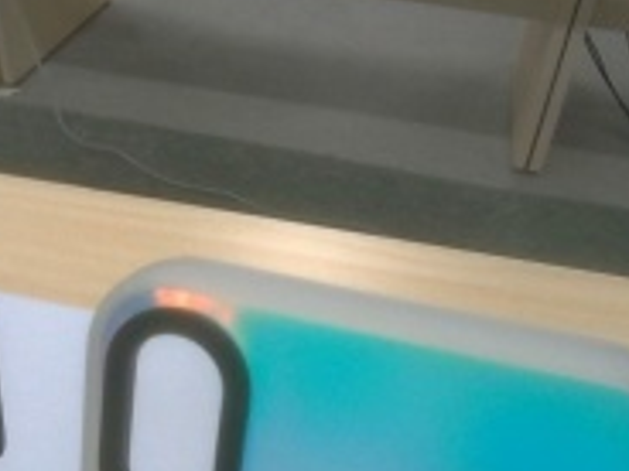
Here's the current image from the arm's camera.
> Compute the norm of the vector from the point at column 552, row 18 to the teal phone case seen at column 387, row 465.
Around 1456 mm.
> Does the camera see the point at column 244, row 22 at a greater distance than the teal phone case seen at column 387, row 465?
yes
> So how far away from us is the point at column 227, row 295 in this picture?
88 mm or so.
